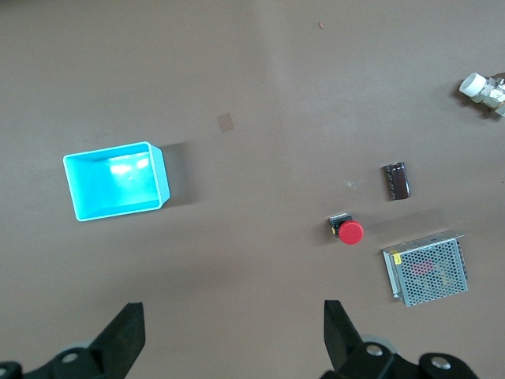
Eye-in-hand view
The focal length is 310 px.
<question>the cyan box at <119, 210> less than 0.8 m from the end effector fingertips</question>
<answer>Yes</answer>
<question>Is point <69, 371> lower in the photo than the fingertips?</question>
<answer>Yes</answer>
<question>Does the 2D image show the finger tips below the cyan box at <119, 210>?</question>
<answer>Yes</answer>
